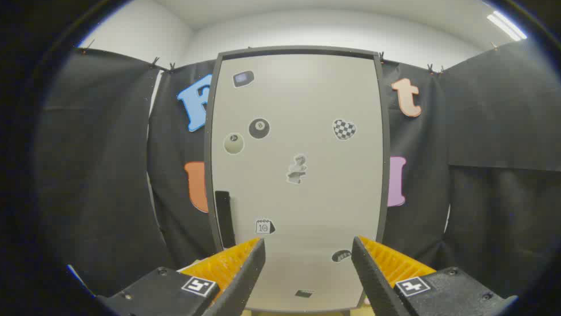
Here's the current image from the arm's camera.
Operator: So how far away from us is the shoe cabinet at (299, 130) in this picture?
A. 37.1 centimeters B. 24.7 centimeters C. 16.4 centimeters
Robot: A
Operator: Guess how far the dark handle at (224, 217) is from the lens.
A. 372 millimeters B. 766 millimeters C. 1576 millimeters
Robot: A
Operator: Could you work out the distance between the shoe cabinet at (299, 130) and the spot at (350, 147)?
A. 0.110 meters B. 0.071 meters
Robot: A
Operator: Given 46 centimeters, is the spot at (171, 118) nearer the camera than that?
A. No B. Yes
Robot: A
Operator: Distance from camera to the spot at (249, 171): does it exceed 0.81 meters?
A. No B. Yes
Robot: A
